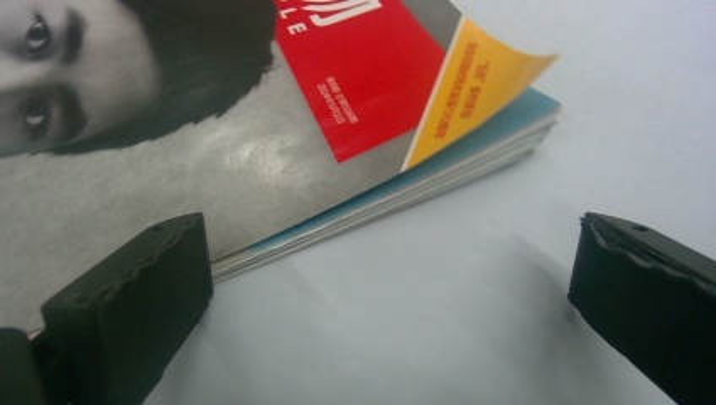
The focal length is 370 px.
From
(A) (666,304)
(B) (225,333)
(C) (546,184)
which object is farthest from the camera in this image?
(C) (546,184)

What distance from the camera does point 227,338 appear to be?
3.64 inches

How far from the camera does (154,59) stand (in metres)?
0.128

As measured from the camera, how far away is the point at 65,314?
0.174ft

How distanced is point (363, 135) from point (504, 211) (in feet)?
0.161

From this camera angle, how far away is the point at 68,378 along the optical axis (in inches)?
2.15

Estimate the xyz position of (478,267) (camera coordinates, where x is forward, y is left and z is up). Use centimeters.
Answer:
(10.2, -3.4, -1.8)

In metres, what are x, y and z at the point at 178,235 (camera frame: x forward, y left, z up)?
(0.074, 0.036, -0.007)

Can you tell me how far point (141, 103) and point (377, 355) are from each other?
110 mm

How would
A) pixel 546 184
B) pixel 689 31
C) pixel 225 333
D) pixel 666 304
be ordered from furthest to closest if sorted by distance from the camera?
pixel 689 31 → pixel 546 184 → pixel 225 333 → pixel 666 304

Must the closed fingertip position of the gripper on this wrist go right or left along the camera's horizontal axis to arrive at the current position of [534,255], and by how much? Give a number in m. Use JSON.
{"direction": "right", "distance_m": 0.042}

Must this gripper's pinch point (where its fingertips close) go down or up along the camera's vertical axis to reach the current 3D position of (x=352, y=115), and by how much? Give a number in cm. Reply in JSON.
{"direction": "up", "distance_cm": 3.7}

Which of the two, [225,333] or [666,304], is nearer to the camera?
[666,304]

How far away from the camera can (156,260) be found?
2.62 inches

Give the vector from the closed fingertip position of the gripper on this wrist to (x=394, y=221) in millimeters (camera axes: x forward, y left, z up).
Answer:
(-5, -2, 3)

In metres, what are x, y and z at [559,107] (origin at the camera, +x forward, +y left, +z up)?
(0.125, -0.070, 0.033)

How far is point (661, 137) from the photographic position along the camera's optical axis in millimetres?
123

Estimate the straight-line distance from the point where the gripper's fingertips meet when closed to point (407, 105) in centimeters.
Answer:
4.3

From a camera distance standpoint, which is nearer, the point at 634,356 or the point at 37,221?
the point at 634,356

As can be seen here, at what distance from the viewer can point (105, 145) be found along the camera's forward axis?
11.6cm

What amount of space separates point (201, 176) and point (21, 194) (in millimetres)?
47

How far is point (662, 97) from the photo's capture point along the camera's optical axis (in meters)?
0.131

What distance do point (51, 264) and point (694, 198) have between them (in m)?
0.184

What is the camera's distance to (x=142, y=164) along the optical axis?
0.102 meters

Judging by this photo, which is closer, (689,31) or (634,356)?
(634,356)

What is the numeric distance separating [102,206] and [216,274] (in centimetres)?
3.5

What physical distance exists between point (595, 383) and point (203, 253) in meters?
0.098
